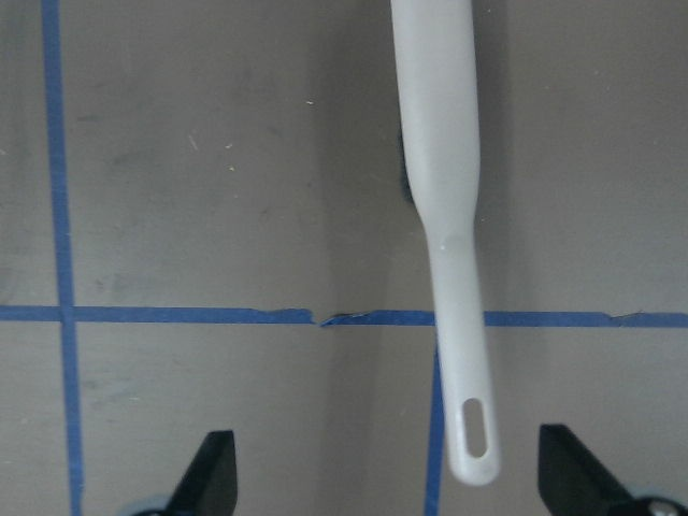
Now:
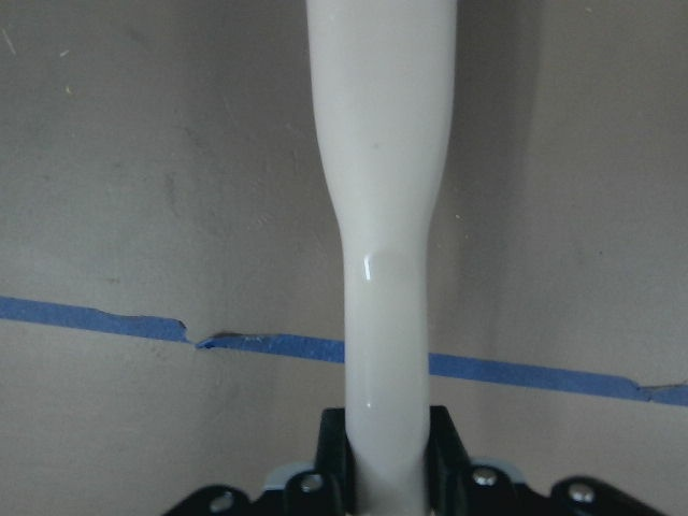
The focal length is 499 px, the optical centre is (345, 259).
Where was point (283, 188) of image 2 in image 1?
[371, 215]
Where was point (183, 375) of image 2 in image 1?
[313, 346]
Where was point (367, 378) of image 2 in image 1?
[455, 310]
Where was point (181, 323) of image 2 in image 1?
[309, 311]
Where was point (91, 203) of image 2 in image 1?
[248, 238]
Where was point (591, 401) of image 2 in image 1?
[582, 331]
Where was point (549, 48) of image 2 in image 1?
[526, 113]
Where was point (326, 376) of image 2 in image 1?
[407, 335]
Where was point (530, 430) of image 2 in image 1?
[546, 356]
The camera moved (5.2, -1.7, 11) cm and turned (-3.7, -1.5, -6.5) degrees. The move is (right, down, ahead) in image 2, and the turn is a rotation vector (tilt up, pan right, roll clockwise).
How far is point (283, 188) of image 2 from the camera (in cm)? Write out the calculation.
Match in image 1: (371, 215)
Lens distortion: small
Without the rotation = (371, 215) rotated by (3.7, 1.5, 6.5) degrees = (391, 186)
Shift in x = 391 - 283 = 108 px
Pixels from centre = 391 - 345 = 46 px
Depth = (focal length × move right - pixels from centre × move ahead) / shift = (499 × 5.2 - 46 × 11) / 108 = (2594.8 - 506) / 108 = 2088.8 / 108 = 19.3 cm
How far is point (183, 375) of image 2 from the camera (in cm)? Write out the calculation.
Match in image 1: (313, 346)
Lens distortion: small
Without the rotation = (313, 346) rotated by (3.7, 1.5, 6.5) degrees = (319, 310)
Shift in x = 319 - 183 = 136 px
Pixels from centre = 319 - 345 = -26 px
Depth = (focal length × move right - pixels from centre × move ahead) / shift = (499 × 5.2 - (-26) × 11) / 136 = (2594.8 - (-286)) / 136 = 2880.8 / 136 = 21.2 cm
